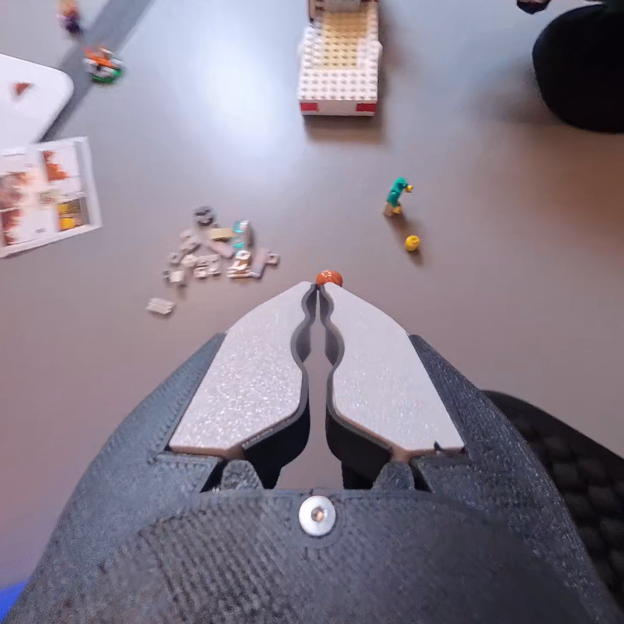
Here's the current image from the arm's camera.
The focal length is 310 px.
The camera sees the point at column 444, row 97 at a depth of 10.6 inches.
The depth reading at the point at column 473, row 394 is 3.0 inches.
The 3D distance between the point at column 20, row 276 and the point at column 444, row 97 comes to 15.3 inches.
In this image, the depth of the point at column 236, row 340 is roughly 3.7 inches.
